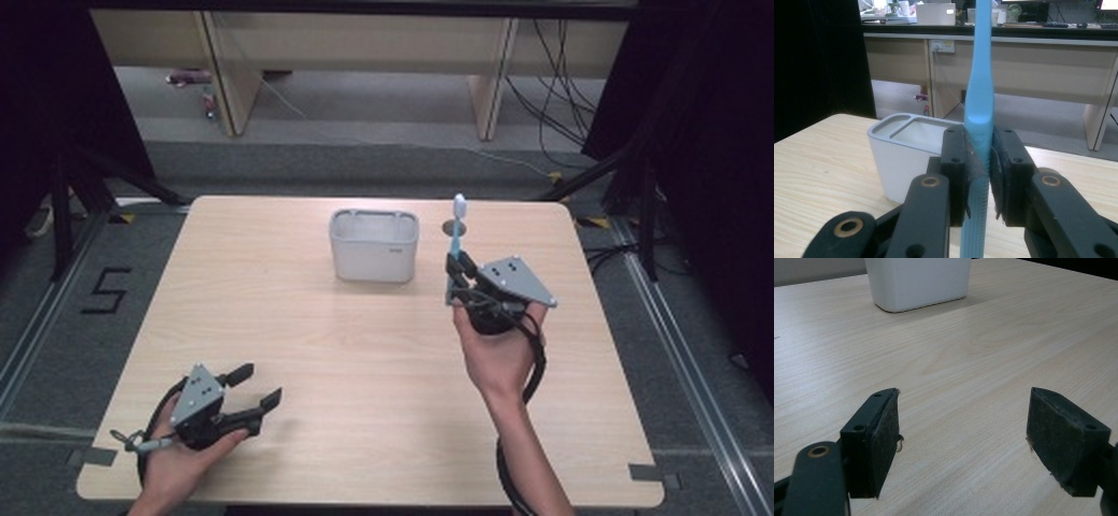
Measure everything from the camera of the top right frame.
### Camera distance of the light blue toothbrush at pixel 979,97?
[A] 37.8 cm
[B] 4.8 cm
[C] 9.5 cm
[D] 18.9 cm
C

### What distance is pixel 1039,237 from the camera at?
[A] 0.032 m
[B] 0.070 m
B

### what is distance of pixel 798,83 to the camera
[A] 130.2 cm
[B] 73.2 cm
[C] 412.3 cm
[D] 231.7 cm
A

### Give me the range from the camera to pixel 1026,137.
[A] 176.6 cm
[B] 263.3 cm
A

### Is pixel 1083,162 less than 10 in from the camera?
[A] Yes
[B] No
B

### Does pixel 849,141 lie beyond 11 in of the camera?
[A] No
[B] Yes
B

